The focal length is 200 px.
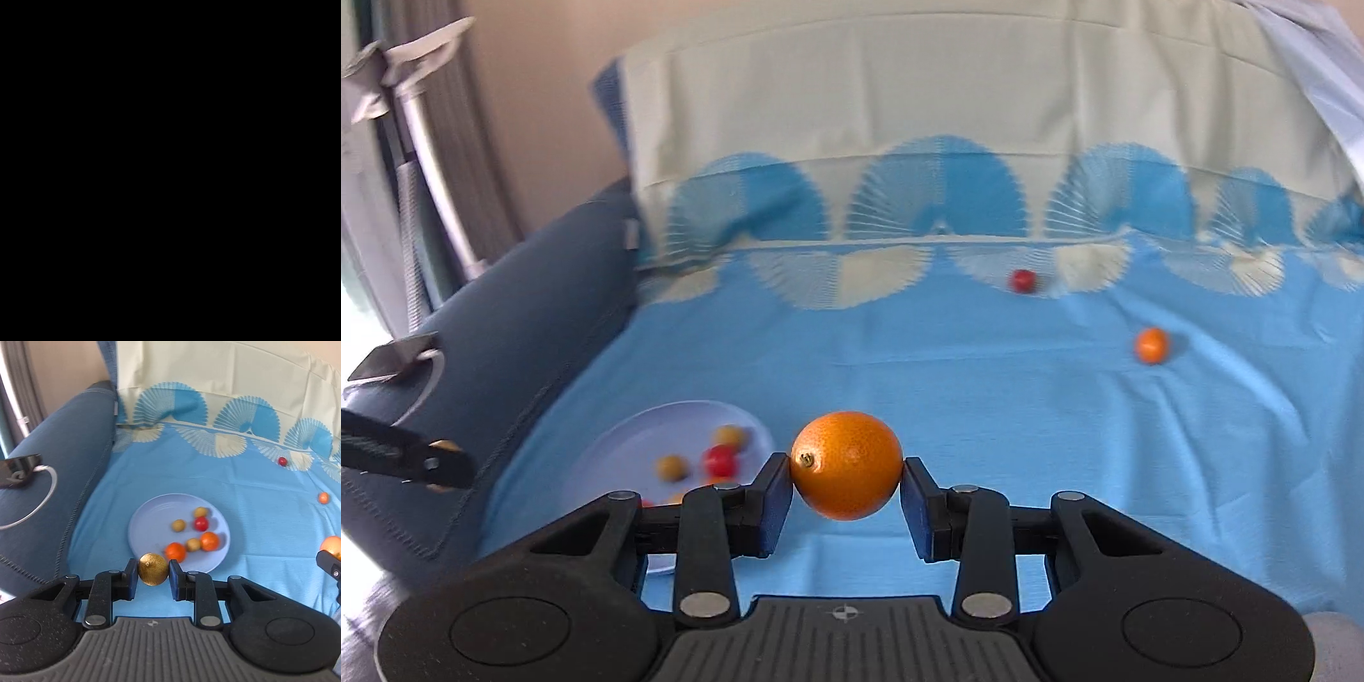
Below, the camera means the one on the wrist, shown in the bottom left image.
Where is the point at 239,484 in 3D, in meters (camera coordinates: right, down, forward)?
(0.192, -0.077, 0.516)

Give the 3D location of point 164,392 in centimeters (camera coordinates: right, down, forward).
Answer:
(-1.2, -40.2, 57.3)

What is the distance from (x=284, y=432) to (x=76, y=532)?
2.612 feet

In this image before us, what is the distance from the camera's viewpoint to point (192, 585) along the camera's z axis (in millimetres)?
99

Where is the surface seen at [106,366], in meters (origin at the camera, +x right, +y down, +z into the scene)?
(-0.225, -0.553, 0.556)

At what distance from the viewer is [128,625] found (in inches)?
2.22

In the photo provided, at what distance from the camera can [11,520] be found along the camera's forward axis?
0.222 m

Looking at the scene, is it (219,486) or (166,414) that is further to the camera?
(166,414)

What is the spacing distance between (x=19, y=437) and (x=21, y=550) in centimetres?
70.5

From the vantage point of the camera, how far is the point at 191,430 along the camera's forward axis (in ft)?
2.049

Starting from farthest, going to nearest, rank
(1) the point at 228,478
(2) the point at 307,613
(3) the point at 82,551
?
(1) the point at 228,478
(3) the point at 82,551
(2) the point at 307,613

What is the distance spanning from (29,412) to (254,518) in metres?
1.029

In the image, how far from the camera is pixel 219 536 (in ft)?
1.288

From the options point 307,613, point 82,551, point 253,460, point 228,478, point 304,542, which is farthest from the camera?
point 253,460

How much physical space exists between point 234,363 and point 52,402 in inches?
34.51

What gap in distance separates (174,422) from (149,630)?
2.233ft

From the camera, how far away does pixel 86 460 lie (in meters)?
0.426

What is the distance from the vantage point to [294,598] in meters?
0.314

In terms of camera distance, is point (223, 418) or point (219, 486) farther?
point (223, 418)

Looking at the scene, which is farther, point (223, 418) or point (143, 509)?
point (223, 418)

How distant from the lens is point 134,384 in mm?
544

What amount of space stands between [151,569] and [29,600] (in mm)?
82

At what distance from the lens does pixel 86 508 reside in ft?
1.363
